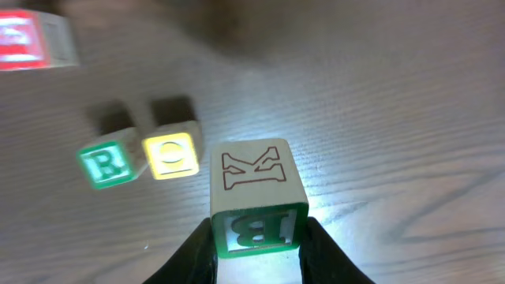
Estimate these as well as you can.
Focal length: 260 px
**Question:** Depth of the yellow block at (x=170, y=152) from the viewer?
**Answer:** About 166mm

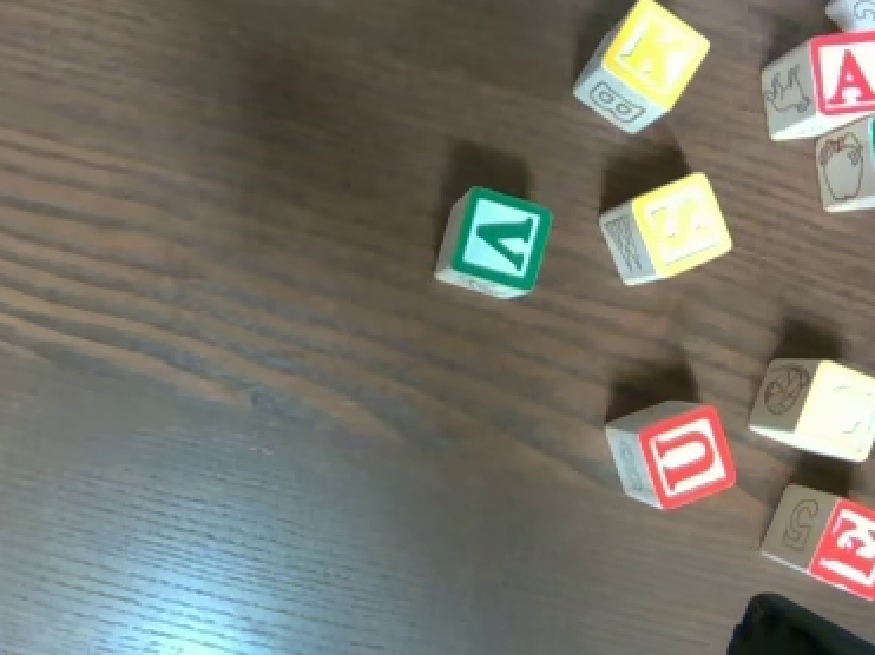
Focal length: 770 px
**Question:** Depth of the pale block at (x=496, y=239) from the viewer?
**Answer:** About 261mm

